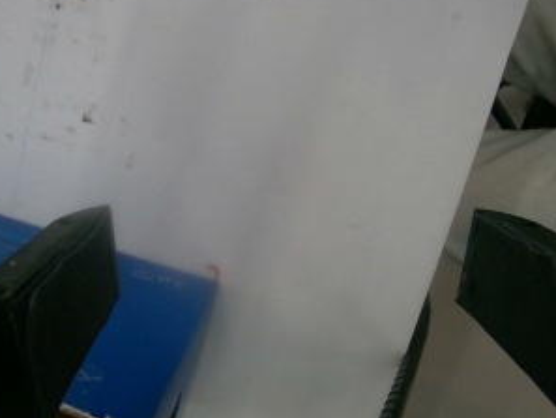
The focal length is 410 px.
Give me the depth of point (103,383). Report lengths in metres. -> 0.144 metres
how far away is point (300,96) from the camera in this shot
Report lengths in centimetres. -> 27.1 centimetres
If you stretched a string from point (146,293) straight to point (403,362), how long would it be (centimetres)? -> 17.9 centimetres
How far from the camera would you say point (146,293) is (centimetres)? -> 23.1 centimetres
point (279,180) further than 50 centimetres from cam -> nope
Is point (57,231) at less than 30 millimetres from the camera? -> nope
